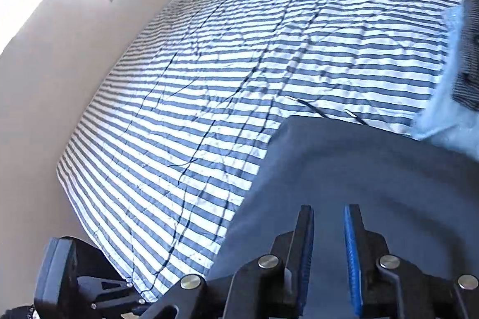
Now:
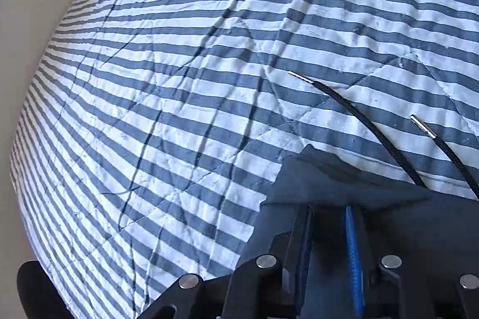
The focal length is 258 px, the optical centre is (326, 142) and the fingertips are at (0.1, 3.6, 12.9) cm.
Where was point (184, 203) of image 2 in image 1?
[226, 162]
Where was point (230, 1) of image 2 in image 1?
[255, 62]
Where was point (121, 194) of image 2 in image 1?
[183, 165]
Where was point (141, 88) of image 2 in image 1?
[201, 109]
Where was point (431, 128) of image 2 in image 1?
[354, 114]
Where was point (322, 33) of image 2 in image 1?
[304, 77]
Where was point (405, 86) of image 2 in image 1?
[342, 97]
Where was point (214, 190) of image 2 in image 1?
[244, 152]
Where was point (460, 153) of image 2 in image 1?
[370, 122]
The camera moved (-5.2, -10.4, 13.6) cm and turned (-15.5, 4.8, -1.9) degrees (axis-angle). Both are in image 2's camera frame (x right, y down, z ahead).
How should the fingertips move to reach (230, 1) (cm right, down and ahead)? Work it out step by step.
Match in image 1: (255, 62)
Lens distortion: too large to triangulate
Estimated depth ≈ 21.0 cm
Right of the camera ≈ -9.3 cm
Down from the camera ≈ -13.7 cm
From the fingertips = (right, down, depth) − fingertips = (-9.3, -13.7, 21.0) − (0.1, 3.6, 12.9) = (-9.4, -17.3, 8.1) cm
Between the fingers? no
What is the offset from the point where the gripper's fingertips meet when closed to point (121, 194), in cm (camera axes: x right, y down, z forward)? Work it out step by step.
Match in image 1: (183, 165)
Lens distortion: too large to triangulate
Estimated depth ≈ 16.3 cm
Right of the camera ≈ -17.3 cm
Down from the camera ≈ 4.4 cm
From the fingertips = (right, down, depth) − fingertips = (-17.3, 4.4, 16.3) − (0.1, 3.6, 12.9) = (-17.4, 0.8, 3.4) cm
Between the fingers? no
